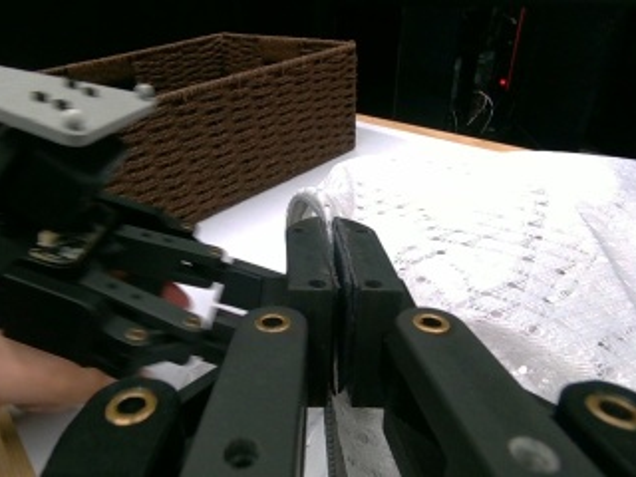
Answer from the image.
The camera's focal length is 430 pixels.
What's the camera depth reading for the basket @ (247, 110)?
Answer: 39.3 cm
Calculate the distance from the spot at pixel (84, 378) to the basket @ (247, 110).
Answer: 28.6 cm
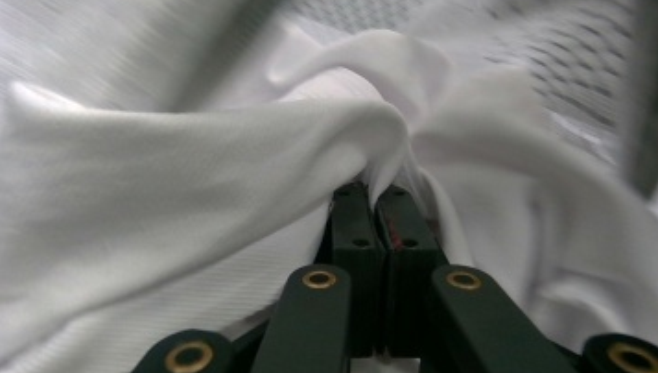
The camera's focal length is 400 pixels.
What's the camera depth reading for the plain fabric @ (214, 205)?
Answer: 9.6 cm
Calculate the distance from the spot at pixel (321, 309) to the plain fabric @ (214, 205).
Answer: 4.6 cm
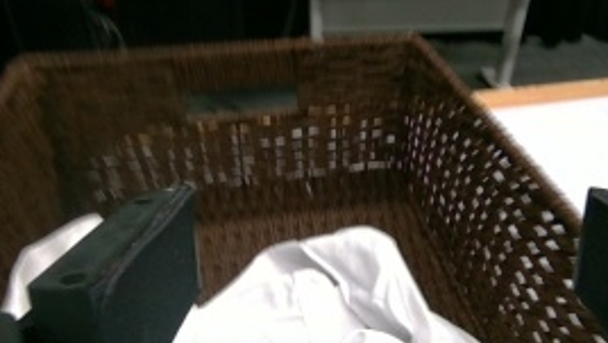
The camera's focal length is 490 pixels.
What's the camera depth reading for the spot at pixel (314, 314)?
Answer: 25.2 cm
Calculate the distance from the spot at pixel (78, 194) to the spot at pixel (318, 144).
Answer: 17.4 cm
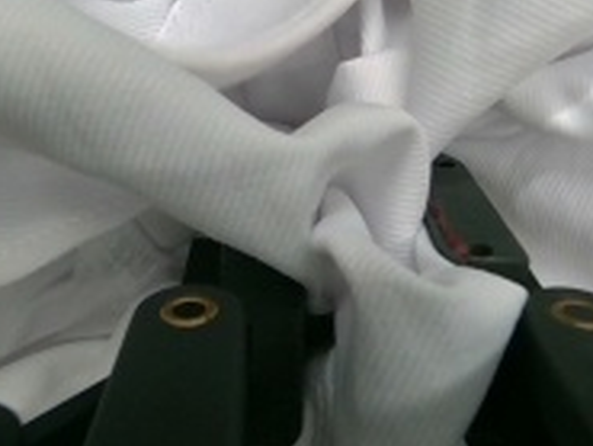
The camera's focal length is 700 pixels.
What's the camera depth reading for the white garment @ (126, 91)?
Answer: 7.3 cm
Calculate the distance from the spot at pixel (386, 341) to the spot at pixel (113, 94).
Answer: 3.8 cm
